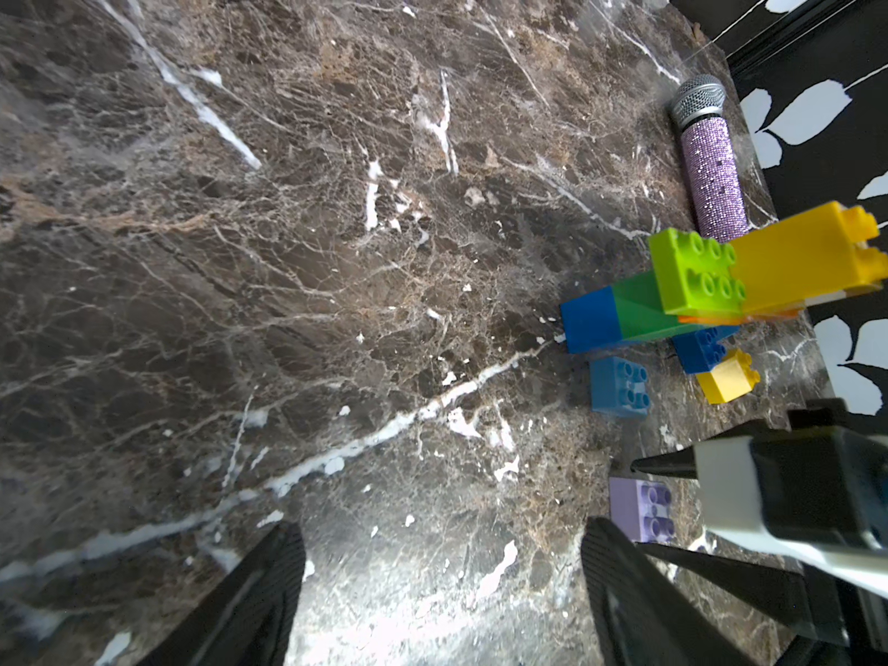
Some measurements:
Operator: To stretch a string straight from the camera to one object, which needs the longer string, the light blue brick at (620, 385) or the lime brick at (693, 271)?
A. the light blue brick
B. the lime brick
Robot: A.
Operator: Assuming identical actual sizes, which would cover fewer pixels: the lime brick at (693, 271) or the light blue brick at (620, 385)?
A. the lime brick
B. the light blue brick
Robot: B.
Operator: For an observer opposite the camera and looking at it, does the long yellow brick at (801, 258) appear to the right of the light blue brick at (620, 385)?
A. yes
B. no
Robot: B.
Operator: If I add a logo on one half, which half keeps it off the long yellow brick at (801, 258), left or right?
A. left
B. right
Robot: A.
